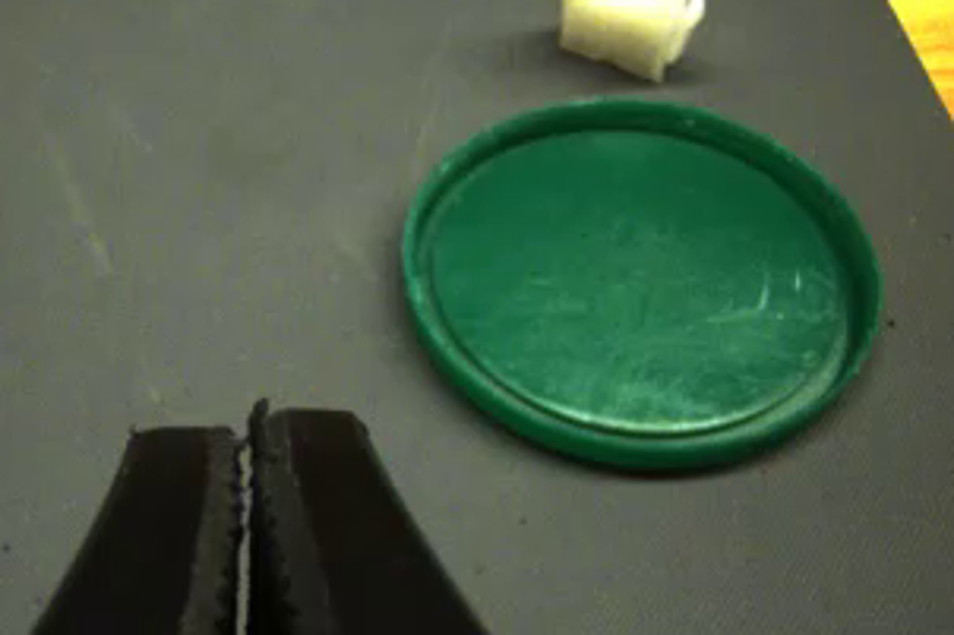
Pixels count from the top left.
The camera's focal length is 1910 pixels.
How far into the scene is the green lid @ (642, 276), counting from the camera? 33 centimetres
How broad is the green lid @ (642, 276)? 8 centimetres
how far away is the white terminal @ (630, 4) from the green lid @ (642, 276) 6 centimetres
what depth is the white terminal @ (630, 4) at 37 centimetres
